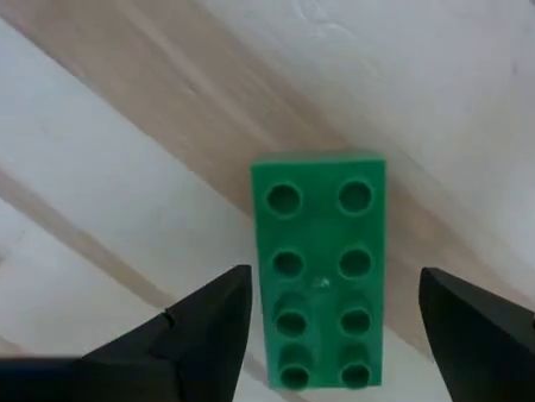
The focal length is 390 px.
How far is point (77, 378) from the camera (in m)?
0.037
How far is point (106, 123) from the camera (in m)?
0.111
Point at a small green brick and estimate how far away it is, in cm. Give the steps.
Pixel: (318, 189)
Edges: (259, 272), (383, 268)
Span in the image = √((383 - 259)² + (272 - 268)²) = 124 px
Actual span ≈ 3.1 cm
Depth = focal length × actual span / span in the image = 390 × 3.1 / 124 = 9.8 cm
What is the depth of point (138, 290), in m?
0.129
